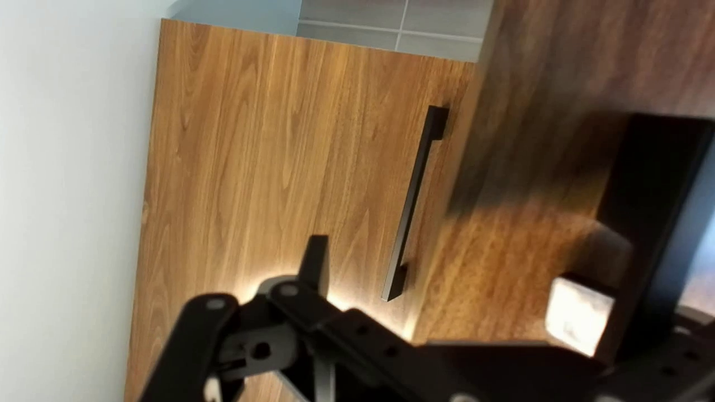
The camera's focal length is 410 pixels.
how far away is the slim black bar handle at (413, 201) from the wooden cabinet door at (268, 167)
Give it in m.
=> 0.243
please estimate depth for the wooden cabinet door at (268, 167)
Give it in m.
=> 0.581
Find the depth of the surface at (178, 354). Give it in m.
=> 0.086
Need the closer of the slim black bar handle at (413, 201) and the surface at (106, 354) to the camera.
=> slim black bar handle at (413, 201)
Going by depth from the camera, is the surface at (242, 335) the nearer one relative to the surface at (214, 180)? (Y/N)
=> Y
which is deeper the surface at (397, 350) or the surface at (287, 336)
=> surface at (287, 336)
